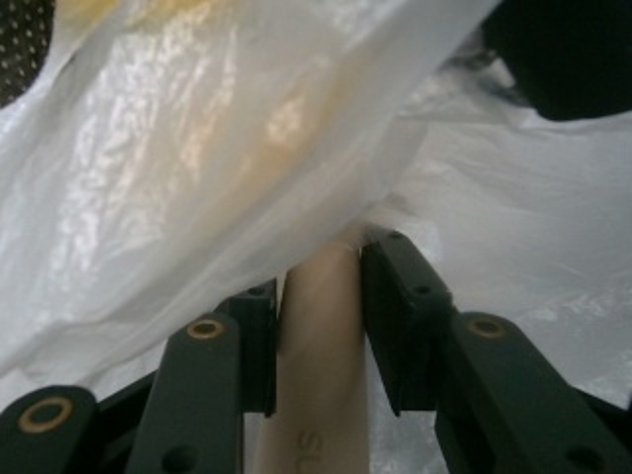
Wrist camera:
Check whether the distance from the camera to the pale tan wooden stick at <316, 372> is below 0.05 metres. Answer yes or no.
No.
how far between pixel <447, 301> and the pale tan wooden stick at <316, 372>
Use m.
0.027 metres.
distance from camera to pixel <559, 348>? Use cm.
11.0 centimetres.
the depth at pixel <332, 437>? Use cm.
7.8 centimetres.
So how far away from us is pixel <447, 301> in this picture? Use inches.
3.0 inches.
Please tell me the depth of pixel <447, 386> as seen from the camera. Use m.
0.073 metres.
